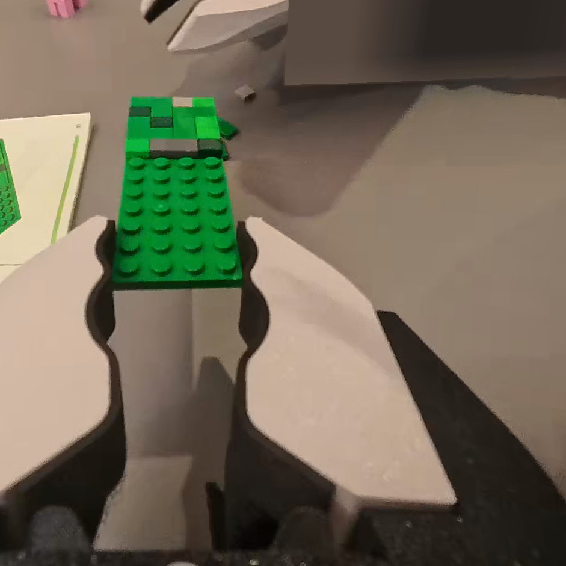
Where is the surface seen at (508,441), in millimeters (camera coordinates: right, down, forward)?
(30, 22, 80)

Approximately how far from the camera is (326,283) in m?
0.11

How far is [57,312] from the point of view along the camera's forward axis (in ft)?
0.28

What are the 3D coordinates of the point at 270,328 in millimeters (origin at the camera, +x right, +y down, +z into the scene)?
(-3, 8, 92)

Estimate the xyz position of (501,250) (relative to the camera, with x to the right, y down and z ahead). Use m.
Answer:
(0.084, -0.015, 0.221)

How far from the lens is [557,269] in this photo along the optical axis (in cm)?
21.8

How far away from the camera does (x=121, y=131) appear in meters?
0.24

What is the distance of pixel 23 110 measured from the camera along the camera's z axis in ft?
0.79

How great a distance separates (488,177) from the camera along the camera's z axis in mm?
245

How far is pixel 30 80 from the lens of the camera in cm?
25.8

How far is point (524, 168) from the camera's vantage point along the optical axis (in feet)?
0.82

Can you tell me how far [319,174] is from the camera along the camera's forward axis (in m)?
0.24
